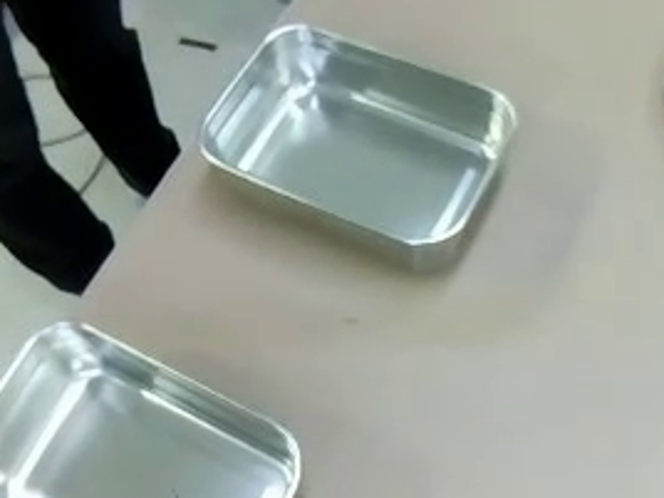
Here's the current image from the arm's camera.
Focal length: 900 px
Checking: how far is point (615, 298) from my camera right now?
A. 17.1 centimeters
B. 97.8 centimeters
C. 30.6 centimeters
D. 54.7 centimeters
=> D. 54.7 centimeters
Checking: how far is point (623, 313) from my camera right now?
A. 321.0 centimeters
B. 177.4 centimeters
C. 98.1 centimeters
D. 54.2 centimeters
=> D. 54.2 centimeters
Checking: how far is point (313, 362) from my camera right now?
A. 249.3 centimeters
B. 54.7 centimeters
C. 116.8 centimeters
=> B. 54.7 centimeters
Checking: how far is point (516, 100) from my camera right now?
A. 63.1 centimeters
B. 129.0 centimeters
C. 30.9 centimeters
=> A. 63.1 centimeters
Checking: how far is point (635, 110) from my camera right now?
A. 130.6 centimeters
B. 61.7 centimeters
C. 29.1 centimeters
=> B. 61.7 centimeters
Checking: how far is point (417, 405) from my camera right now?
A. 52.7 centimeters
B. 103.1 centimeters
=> A. 52.7 centimeters
